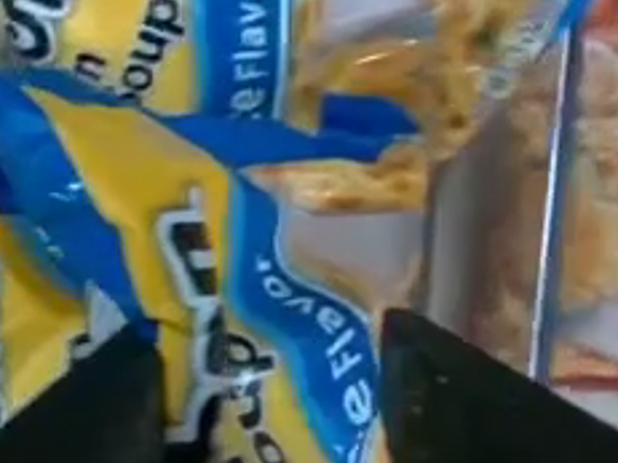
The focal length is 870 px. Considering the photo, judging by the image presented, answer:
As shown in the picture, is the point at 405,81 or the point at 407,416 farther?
the point at 405,81

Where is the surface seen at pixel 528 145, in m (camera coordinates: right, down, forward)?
(0.064, -0.026, 0.266)

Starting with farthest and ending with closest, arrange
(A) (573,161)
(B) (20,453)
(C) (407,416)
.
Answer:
(A) (573,161) → (C) (407,416) → (B) (20,453)

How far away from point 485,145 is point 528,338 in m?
0.060

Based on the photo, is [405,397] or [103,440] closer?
[103,440]

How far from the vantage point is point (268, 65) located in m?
0.167

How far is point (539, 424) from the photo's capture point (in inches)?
3.05

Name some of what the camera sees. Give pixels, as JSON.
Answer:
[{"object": "top blue packet", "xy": [252, 373]}]

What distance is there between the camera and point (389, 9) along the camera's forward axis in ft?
0.550

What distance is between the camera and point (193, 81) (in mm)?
165

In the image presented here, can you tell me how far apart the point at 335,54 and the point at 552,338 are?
13.0cm

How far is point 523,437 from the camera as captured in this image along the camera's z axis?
75 millimetres

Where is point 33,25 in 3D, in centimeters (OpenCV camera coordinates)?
(-5.2, -3.9, 15.7)

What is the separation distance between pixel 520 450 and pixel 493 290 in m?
0.201

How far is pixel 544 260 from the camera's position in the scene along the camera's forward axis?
261mm

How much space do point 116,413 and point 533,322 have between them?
20.5 centimetres

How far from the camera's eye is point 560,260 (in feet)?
0.851

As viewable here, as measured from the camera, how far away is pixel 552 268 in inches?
10.22
